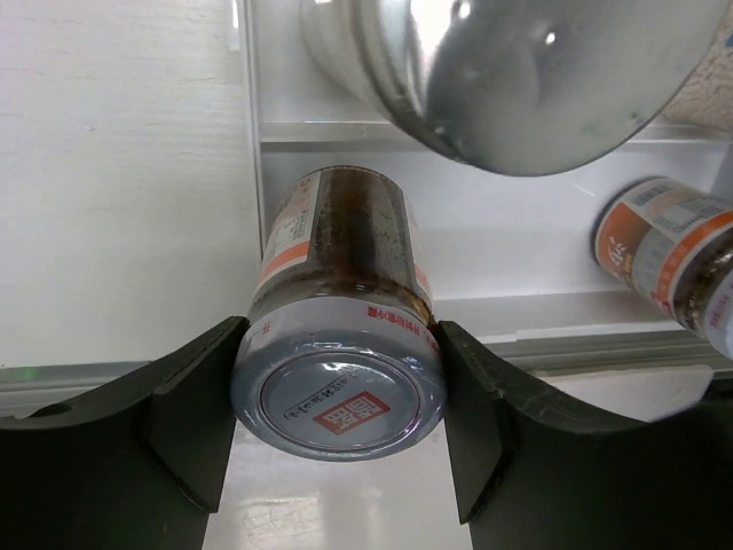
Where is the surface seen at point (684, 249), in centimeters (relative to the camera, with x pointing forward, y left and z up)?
(20.8, -15.3, 1.4)

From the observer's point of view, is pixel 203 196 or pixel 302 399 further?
pixel 203 196

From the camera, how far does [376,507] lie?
35.2 centimetres

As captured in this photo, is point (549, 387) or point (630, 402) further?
point (630, 402)

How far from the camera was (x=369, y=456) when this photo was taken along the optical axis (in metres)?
0.138

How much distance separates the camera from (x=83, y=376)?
266 mm

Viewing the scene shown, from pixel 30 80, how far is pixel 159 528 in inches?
7.83

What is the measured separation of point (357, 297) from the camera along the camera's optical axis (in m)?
0.116

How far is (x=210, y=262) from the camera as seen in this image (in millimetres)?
242

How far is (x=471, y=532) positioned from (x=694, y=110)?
21.9 cm

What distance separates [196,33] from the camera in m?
0.192

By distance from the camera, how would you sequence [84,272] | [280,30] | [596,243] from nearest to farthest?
[280,30] < [84,272] < [596,243]

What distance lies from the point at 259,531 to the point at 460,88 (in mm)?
369

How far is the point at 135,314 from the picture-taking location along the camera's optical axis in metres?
0.250

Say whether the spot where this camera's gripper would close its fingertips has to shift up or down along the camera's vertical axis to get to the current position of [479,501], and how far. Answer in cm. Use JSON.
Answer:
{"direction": "down", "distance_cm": 3.0}

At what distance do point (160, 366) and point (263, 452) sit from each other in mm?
230

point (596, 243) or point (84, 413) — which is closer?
point (84, 413)

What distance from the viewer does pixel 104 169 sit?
212 mm

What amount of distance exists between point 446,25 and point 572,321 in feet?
0.856

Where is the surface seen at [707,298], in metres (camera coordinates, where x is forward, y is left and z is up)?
(0.195, -0.154, -0.008)

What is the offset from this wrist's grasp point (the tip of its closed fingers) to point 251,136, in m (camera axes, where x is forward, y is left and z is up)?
(0.062, 0.045, 0.084)

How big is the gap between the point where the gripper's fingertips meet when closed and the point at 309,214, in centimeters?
4.0

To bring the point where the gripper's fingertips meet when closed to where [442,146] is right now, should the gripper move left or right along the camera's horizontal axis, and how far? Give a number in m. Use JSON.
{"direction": "right", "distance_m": 0.019}

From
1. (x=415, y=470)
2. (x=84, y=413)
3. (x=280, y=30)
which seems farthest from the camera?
(x=415, y=470)

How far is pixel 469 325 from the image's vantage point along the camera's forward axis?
260 mm

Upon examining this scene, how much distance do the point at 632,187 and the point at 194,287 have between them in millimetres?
255

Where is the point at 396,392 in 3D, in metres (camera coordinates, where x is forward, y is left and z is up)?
(0.117, -0.010, -0.029)
